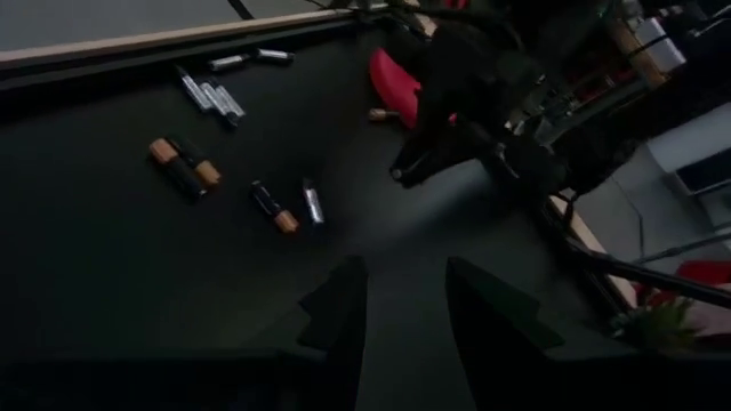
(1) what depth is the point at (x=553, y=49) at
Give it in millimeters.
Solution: Approximately 273 mm.
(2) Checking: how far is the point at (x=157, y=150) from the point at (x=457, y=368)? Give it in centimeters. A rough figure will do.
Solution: Around 33 cm.
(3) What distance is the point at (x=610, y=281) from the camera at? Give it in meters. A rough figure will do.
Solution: Roughly 0.65 m from the viewpoint.
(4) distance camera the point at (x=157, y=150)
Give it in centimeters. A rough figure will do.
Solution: It's about 26 cm away.
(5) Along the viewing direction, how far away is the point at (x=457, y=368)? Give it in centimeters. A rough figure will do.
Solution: It's roughly 37 cm from the lens.
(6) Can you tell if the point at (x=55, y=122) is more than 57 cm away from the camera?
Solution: no
